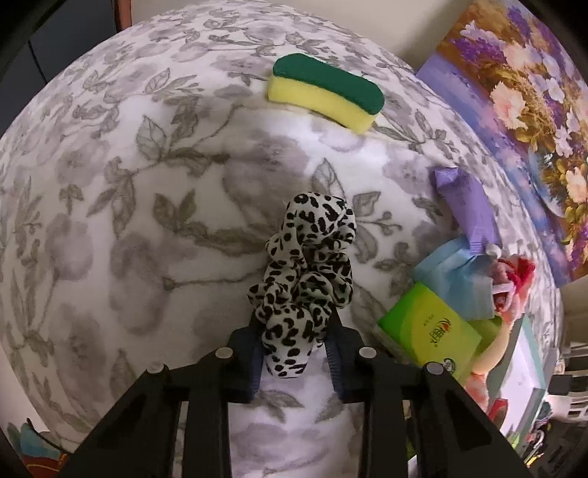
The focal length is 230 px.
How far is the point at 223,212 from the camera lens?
0.136 meters

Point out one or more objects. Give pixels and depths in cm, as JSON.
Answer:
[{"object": "leopard-print scrunchie", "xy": [306, 271], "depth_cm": 11.3}, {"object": "flowered blanket", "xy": [108, 219], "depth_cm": 11.7}, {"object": "green-and-yellow sponge", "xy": [325, 92], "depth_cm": 15.0}]

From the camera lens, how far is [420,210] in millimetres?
175

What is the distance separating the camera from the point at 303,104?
0.536 ft

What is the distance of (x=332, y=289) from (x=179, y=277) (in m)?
0.087

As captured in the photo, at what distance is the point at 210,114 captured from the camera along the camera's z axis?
0.155 meters

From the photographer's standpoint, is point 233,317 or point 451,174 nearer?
point 233,317

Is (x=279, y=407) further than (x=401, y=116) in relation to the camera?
No

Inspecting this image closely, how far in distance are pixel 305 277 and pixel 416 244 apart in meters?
0.108

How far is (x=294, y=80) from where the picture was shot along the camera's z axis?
0.145 m

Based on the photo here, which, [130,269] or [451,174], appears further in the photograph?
[451,174]

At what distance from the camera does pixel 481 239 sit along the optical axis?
5.44 inches

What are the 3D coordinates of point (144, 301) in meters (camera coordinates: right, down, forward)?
(-0.089, 0.036, 0.110)

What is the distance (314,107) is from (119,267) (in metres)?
0.185

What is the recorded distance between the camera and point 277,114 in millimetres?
163

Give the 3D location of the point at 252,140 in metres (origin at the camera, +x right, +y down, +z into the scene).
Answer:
(-0.030, -0.074, 0.156)

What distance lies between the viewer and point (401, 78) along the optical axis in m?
0.252

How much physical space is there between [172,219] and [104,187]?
7.0 centimetres
